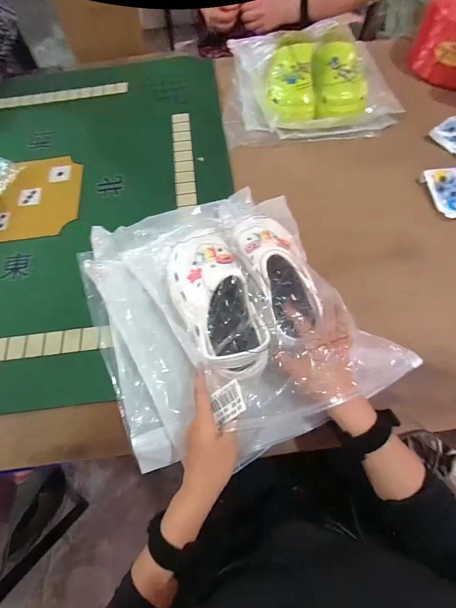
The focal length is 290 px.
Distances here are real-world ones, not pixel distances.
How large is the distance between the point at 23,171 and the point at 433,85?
0.939 metres

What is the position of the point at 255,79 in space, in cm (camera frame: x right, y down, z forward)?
(6.2, -51.5, 67.4)

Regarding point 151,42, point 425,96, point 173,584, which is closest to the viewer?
point 173,584

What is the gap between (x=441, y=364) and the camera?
489mm

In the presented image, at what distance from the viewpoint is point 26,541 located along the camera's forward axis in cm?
82.0

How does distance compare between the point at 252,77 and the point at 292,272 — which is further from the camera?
the point at 252,77

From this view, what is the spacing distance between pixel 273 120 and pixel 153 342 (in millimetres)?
508

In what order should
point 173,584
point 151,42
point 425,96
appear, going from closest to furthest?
point 173,584 < point 425,96 < point 151,42

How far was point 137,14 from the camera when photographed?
174.6cm

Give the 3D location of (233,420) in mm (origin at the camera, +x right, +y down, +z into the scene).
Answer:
(7, 139, 350)

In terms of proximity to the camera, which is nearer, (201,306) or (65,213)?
(201,306)

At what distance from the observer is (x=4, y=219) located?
23.01 inches

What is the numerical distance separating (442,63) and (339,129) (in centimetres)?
28.3

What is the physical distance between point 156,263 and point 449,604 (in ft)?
1.650

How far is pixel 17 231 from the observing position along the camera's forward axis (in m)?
0.576

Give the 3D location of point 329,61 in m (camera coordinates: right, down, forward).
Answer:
(0.207, -0.496, 0.600)

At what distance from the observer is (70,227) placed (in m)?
0.568

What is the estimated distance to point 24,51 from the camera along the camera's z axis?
2.843ft

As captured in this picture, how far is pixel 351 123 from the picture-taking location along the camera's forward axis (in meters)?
0.621

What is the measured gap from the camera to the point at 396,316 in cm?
54.8

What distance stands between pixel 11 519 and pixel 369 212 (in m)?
1.253

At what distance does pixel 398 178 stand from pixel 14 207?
2.536 ft

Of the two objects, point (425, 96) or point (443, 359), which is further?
point (425, 96)
